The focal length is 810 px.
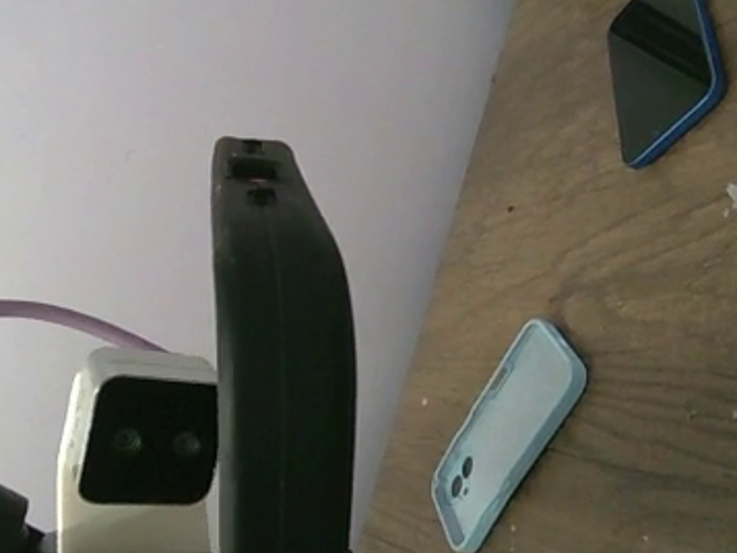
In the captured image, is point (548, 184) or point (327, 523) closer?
point (327, 523)

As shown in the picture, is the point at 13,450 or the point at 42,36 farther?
the point at 42,36

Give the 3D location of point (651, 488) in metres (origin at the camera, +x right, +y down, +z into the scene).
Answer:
(0.136, 0.103, 0.404)

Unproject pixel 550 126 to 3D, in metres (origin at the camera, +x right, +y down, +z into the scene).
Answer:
(0.136, -0.114, 0.641)

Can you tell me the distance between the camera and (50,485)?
66.8 cm

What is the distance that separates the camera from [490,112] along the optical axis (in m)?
0.766

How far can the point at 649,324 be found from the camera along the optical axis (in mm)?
450

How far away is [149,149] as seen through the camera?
73.7 cm

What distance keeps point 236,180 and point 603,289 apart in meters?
0.432

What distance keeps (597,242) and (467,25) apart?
1.357 ft

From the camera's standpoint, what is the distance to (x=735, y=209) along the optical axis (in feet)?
1.382

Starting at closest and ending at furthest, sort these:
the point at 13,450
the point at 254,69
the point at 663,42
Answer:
the point at 663,42
the point at 13,450
the point at 254,69

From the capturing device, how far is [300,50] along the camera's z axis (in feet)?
2.619

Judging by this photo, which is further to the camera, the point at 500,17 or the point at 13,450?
the point at 500,17

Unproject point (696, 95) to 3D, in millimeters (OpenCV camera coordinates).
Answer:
(177, -98, 467)

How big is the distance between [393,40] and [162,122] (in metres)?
0.252

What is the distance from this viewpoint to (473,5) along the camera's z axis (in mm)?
866

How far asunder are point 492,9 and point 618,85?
35.8cm

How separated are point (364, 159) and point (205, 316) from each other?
0.730 ft

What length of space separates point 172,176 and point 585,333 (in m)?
0.415

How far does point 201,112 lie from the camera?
0.758 m

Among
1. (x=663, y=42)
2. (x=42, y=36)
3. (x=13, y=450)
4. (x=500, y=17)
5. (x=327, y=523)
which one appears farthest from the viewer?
(x=500, y=17)

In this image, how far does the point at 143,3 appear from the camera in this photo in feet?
2.459
